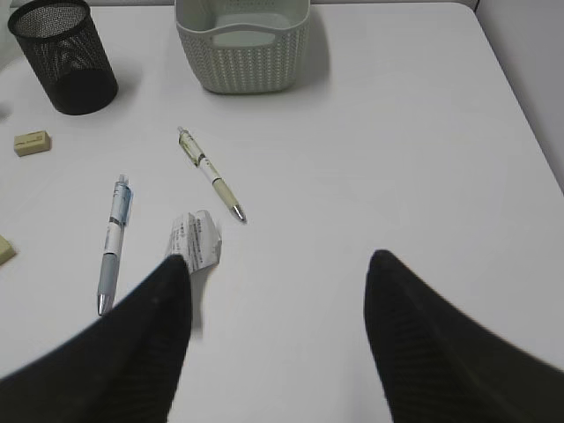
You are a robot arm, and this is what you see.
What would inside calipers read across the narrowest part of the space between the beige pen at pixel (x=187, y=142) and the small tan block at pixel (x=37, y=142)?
About 137mm
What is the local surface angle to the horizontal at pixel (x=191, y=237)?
About 71 degrees
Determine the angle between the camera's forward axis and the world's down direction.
About 35 degrees
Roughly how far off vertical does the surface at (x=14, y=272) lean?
About 90 degrees
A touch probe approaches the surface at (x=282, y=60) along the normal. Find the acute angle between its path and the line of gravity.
About 81 degrees
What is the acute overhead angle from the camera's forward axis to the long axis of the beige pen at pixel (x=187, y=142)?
About 31 degrees
